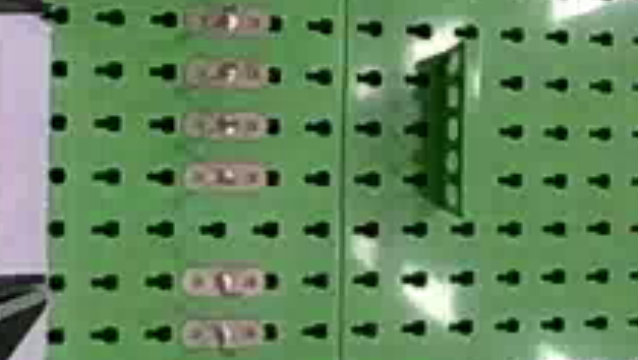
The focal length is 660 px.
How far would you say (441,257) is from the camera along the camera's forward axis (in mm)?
714

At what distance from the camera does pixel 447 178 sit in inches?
26.52

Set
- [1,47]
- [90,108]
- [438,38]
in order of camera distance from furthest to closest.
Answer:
[438,38] → [90,108] → [1,47]

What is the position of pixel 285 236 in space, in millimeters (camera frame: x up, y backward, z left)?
(-58, -691, 35)

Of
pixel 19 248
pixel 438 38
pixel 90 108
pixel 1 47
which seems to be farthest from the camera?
pixel 438 38

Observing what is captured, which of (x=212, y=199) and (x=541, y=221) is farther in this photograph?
(x=541, y=221)

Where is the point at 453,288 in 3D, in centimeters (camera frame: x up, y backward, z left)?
(-11.6, -71.7, -14.5)

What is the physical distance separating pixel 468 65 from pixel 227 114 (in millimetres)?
247

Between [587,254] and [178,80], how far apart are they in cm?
48.5

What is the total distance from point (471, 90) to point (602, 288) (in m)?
0.291

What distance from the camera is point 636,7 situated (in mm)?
733

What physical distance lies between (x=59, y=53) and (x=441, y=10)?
39.9cm

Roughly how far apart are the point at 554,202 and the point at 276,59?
13.51 inches

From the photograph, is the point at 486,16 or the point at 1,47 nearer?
the point at 1,47

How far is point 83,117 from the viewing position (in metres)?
0.661

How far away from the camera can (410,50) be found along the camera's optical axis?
2.302 feet

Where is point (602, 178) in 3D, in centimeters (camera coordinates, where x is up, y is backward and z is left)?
(0.2, -74.5, -32.3)

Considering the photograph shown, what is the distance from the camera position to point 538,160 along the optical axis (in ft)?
2.376

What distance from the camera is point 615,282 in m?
0.742

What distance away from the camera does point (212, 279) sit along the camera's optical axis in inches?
26.83

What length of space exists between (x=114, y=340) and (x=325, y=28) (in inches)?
15.37

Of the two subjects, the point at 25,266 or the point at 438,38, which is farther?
the point at 438,38

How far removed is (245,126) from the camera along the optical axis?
0.682m
